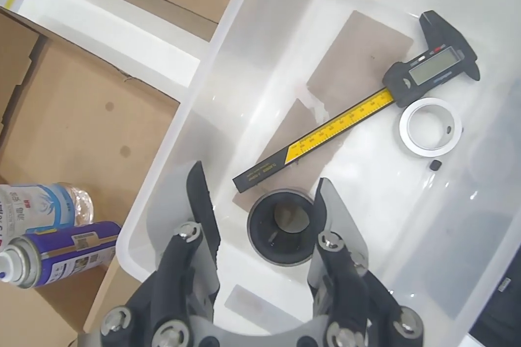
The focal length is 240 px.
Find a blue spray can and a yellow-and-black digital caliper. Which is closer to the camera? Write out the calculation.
Blue spray can: at (56, 248), depth ~ 18.3 cm
Yellow-and-black digital caliper: at (341, 120), depth ~ 20.6 cm
Comparison: 18.3 < 20.6
Closer to the camera: blue spray can
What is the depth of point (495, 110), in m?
0.19
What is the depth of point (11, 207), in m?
0.18
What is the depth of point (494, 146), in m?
0.19
